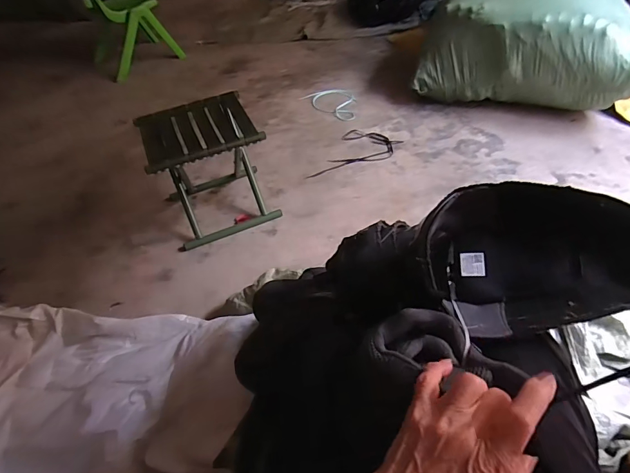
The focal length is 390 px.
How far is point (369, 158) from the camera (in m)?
1.42
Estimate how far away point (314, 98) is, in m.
1.65
